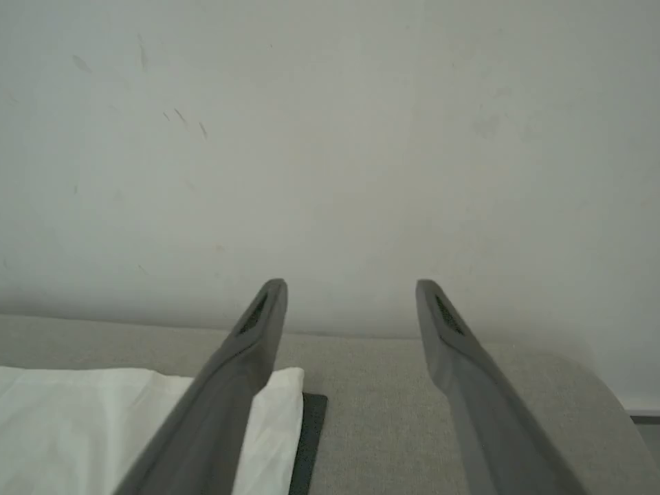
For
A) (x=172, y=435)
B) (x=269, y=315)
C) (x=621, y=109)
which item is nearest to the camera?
(x=172, y=435)

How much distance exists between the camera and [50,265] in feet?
1.658

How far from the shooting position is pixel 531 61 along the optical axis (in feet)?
0.802

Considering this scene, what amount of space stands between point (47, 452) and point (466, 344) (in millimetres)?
355

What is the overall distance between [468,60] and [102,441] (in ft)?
1.385

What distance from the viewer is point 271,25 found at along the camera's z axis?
0.258 m

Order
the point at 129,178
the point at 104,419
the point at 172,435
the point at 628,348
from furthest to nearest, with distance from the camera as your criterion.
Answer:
the point at 628,348, the point at 129,178, the point at 104,419, the point at 172,435

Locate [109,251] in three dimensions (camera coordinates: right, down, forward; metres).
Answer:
(-0.292, 0.006, 0.464)

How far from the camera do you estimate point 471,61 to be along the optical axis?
0.252m

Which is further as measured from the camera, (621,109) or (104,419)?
(104,419)

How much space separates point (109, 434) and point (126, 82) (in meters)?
0.302

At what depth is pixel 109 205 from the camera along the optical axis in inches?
16.01

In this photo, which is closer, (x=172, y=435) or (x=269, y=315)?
(x=172, y=435)

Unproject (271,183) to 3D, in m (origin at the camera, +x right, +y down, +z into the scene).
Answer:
(-0.059, -0.066, 0.352)

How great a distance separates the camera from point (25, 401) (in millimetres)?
315

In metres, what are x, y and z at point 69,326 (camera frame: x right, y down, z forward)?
(-0.303, 0.092, 0.405)

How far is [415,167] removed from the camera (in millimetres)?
316

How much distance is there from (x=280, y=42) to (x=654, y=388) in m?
0.745

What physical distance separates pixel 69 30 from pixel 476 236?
0.419 meters

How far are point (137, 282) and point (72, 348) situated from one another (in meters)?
0.138

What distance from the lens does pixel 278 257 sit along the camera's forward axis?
42.3 cm

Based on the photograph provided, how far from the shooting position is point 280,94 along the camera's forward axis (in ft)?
0.957
